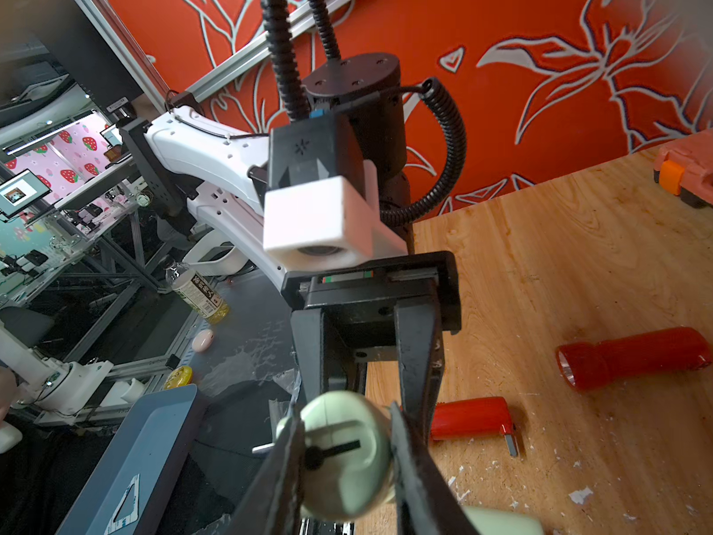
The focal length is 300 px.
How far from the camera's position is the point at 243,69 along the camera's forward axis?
1.810ft

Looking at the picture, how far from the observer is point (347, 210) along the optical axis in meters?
0.091

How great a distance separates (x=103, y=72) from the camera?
2.165 ft

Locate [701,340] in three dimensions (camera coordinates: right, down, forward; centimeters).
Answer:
(33.5, 6.6, 30.5)

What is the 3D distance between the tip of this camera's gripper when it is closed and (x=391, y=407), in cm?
1.5

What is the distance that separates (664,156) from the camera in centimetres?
44.7

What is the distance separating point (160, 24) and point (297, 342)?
68.6 centimetres

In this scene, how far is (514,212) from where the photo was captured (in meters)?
0.577

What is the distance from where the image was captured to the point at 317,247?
0.322 feet

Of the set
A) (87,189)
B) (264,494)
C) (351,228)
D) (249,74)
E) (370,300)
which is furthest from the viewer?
(87,189)

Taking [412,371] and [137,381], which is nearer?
[412,371]

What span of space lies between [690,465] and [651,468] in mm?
28

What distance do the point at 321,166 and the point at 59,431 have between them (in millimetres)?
1042

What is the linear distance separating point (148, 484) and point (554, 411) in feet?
2.059

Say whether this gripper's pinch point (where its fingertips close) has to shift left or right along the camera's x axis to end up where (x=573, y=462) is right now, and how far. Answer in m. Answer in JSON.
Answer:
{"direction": "right", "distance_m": 0.217}

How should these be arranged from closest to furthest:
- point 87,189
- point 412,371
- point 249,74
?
point 412,371 → point 249,74 → point 87,189

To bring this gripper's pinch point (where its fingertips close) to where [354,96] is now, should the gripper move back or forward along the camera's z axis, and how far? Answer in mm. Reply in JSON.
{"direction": "forward", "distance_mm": 57}

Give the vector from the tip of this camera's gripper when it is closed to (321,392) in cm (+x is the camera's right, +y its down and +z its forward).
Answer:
(-1.3, 0.4, 4.2)

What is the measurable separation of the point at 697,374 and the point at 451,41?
21.16 inches

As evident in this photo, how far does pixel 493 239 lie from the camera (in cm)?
55.2

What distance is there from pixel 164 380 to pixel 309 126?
2.611ft

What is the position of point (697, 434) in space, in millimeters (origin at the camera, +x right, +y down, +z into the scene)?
(310, 141, 287)

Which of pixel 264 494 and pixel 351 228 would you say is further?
pixel 351 228

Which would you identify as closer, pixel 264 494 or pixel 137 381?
pixel 264 494

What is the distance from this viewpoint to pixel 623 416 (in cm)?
31.6

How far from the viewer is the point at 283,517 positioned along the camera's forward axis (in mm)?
64

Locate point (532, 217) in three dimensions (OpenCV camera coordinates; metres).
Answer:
(0.315, -0.084, 0.547)
